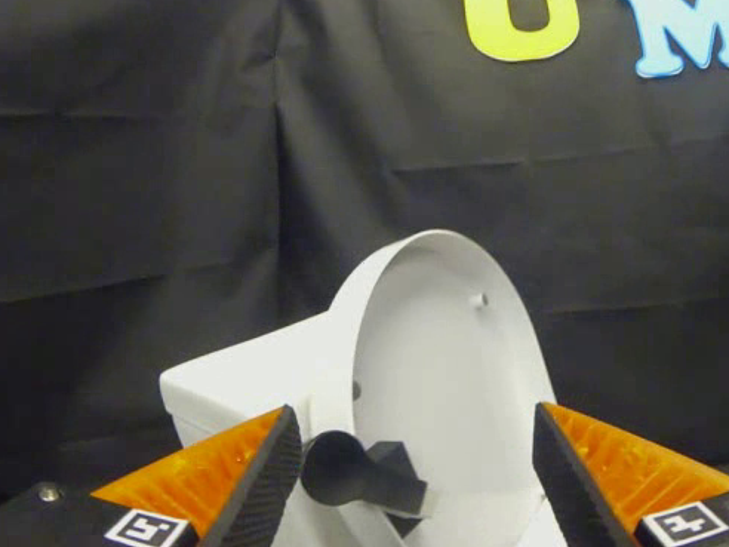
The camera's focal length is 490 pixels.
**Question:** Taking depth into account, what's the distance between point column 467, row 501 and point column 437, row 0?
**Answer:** about 127.9 cm

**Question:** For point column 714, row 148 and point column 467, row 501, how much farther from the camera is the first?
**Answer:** about 43.0 cm

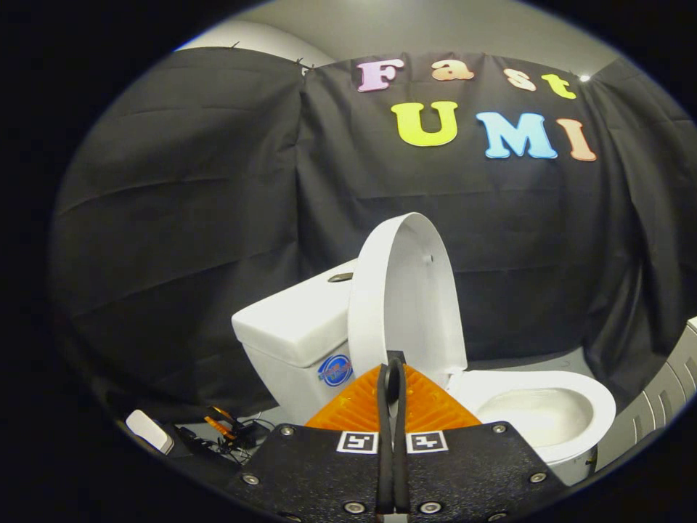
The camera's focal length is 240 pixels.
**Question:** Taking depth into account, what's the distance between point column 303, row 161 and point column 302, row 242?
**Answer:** about 46.9 cm

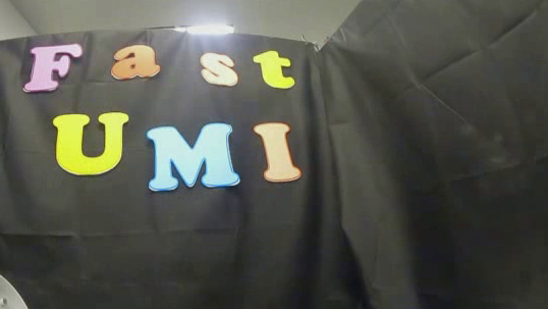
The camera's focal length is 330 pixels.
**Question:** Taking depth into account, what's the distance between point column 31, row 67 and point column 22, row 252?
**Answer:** about 111.7 cm

